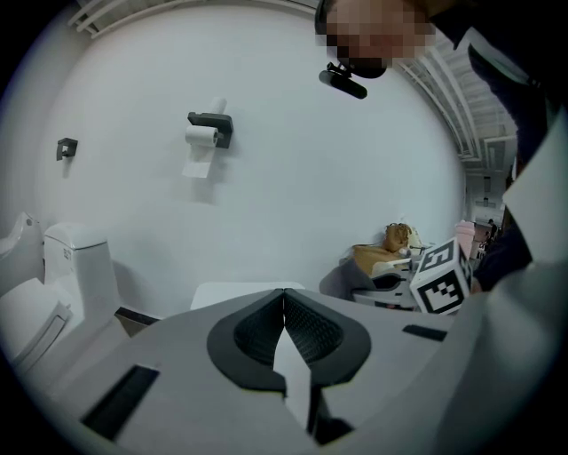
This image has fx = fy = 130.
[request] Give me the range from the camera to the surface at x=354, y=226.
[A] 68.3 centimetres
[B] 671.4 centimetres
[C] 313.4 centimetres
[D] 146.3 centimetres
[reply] A
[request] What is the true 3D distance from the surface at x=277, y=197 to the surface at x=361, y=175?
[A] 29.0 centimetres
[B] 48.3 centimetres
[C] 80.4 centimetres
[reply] B
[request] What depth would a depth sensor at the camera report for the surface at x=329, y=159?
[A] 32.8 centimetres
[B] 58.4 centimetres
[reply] B
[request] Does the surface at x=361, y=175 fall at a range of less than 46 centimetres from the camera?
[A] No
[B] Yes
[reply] A
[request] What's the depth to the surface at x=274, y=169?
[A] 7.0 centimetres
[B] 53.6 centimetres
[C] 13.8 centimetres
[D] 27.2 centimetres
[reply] B
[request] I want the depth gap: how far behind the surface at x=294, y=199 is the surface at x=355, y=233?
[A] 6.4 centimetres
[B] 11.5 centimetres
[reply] B
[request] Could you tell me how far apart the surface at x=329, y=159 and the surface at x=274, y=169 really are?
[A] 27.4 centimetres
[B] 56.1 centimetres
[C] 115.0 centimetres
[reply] A
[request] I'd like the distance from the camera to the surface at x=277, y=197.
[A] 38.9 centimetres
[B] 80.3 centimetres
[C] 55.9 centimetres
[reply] C
